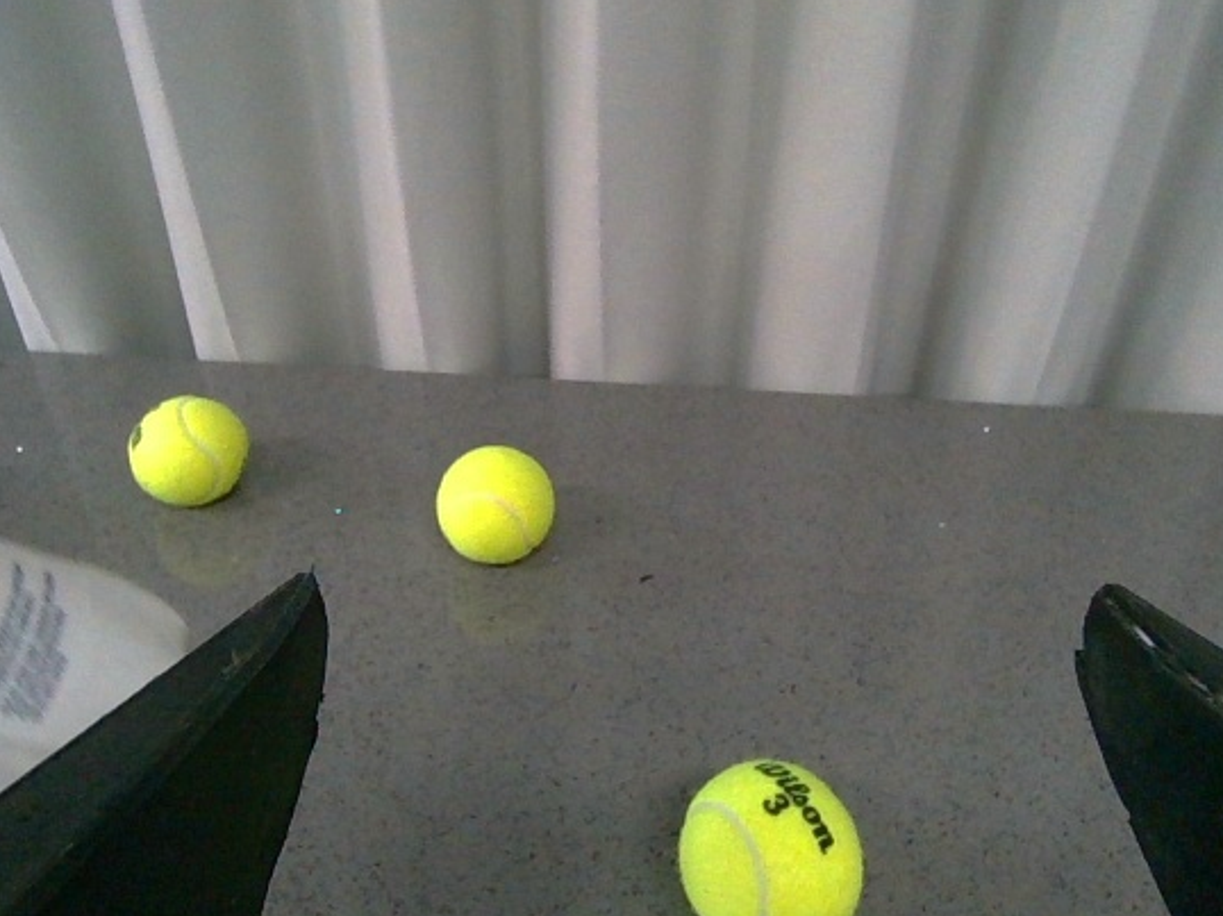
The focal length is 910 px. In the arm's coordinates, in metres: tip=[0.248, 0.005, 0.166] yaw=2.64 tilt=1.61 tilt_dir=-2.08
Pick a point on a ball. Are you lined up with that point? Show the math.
Ball: pixel (767, 839)
Where the gripper would land if lowered straight down: below the picture
Gap right in the picture ≈ 0.042 m
Gap up in the picture ≈ 0.131 m
Picture right, in the arm's axes = (cos(yaw), sin(yaw)) = (cos(2.64), sin(2.64)) = (-0.877, 0.481)
Picture up, in the arm's axes = (-sin(yaw), cos(yaw)) = (-0.481, -0.877)
Move = gap right × picture right + gap up × picture up = 0.042 × (-0.877, 0.481) + 0.131 × (-0.481, -0.877) = (-0.100, -0.095) m
Goal = tip + move = (0.248, 0.005) + (-0.100, -0.095) = (0.148, -0.090) m
Distance to move = √((-0.100)² + (-0.095)²) = 0.138 m
Lined up (within 0.02 m)? 0.138 ≥ 0.02, so no
